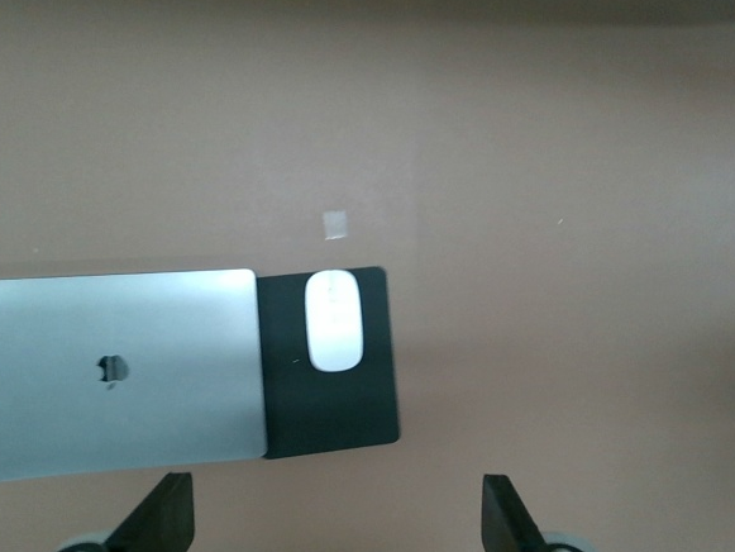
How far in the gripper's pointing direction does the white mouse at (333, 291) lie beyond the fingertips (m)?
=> 0.393 m more.
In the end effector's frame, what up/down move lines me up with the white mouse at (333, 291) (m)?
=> Go 0.038 m up.
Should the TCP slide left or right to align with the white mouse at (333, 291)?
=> Looks like left.
